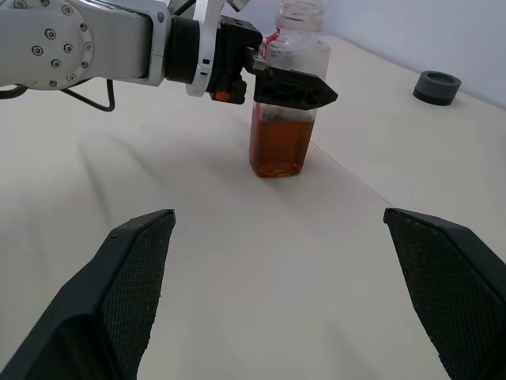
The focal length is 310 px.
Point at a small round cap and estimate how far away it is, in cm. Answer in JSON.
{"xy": [436, 87], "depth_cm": 51.9}
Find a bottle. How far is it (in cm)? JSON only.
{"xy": [281, 130], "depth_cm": 29.5}
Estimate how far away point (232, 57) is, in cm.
24.4
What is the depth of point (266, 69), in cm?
23.6
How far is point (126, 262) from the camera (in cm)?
6.7
